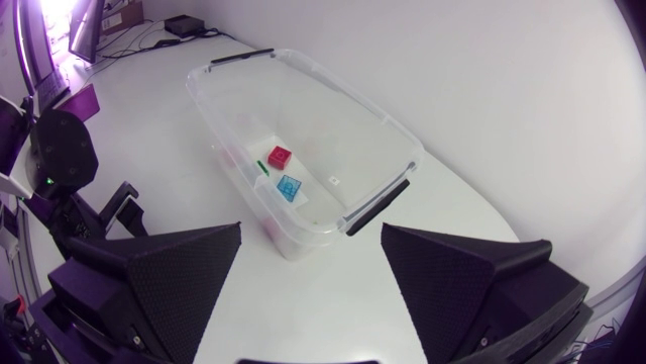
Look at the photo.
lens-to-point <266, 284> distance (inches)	11
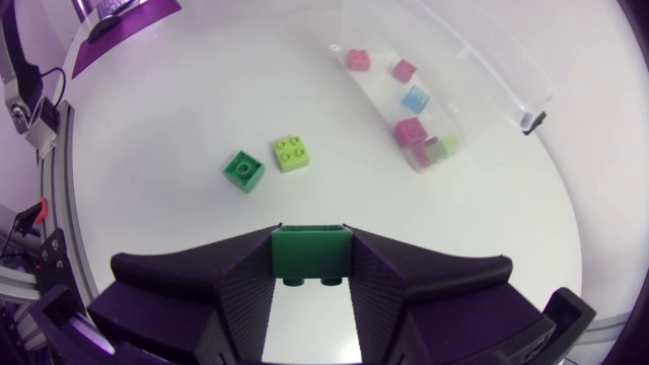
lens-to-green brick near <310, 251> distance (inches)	3
